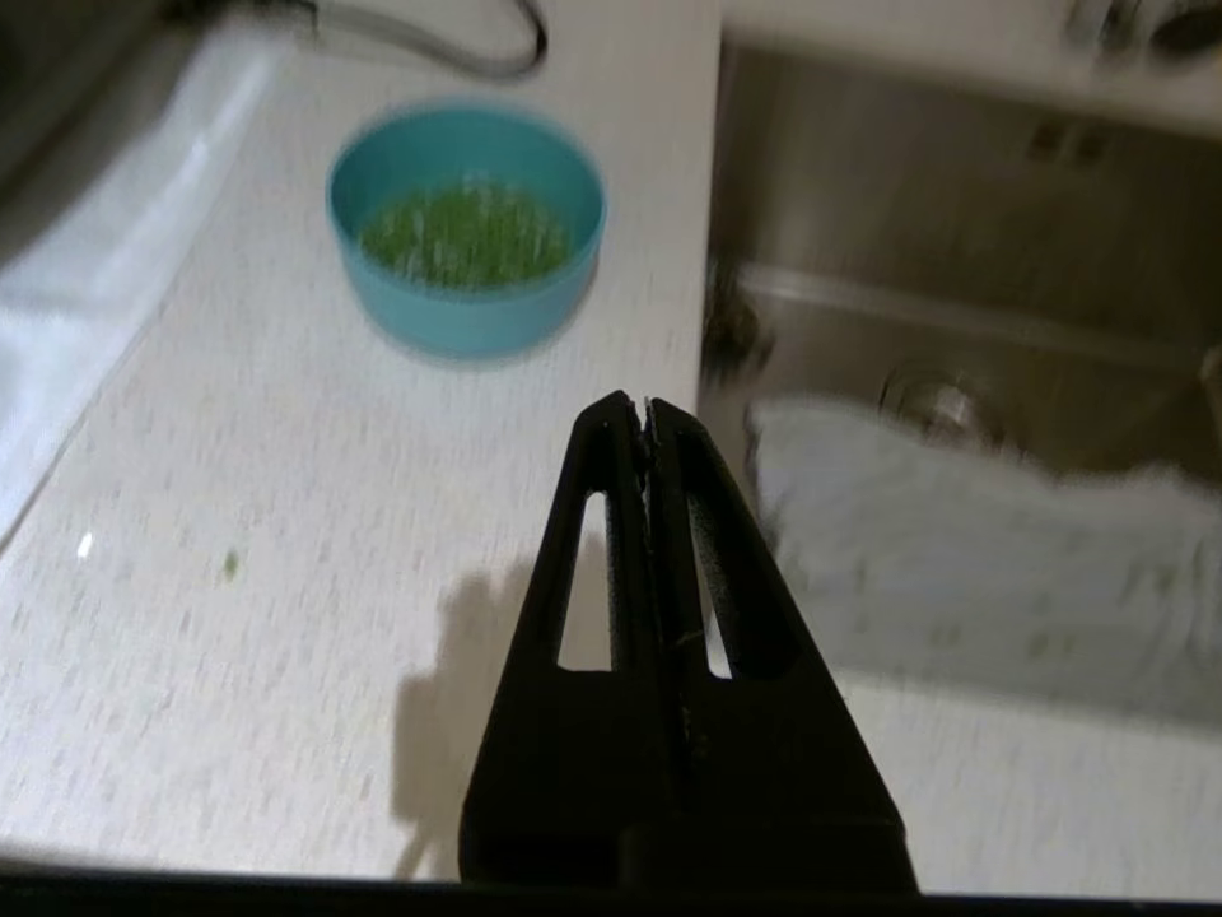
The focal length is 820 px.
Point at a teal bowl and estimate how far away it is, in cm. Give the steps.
Pixel: (437, 144)
Endpoints: (466, 103), (466, 357)
Apparent span = 357 − 103 = 254 px
Actual span ≈ 10.5 cm
Depth = focal length × actual span / apparent span = 820 × 10.5 / 254 = 33.9 cm
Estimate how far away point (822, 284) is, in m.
0.598
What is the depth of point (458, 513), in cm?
31.0
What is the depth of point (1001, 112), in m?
0.479
